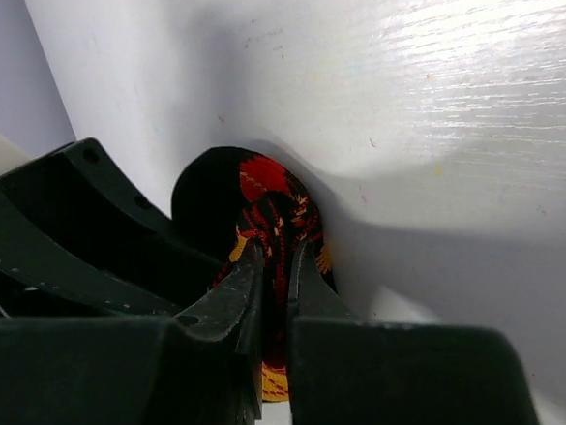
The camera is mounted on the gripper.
Depth of the point at (160, 172) from the viewer? Report lengths in m. Reply in plain English. The distance from the camera to the point at (160, 172) is 0.306 m.
Kindly provide the distance between the point at (409, 256) and the point at (160, 172). Report lengths in m. Reply in plain English. The real-world distance between the point at (409, 256) and the point at (160, 172) is approximately 0.235 m.
Can you tell how far the point at (115, 114) is from the camera? Report lengths in m. Reply in plain English. The depth of the point at (115, 114) is 0.349 m.
Pick the farther one: the point at (122, 24) or the point at (409, 256). Reply in plain English. Of the point at (122, 24) and the point at (409, 256), the more remote from the camera is the point at (122, 24).
Can you tell how far the point at (183, 127) is from the camera? Report lengths in m. Reply in plain English. The depth of the point at (183, 127) is 0.233 m.
The point at (259, 262) — depth? Report lengths in m. Reply in plain English. The scene depth at the point at (259, 262) is 0.118 m.
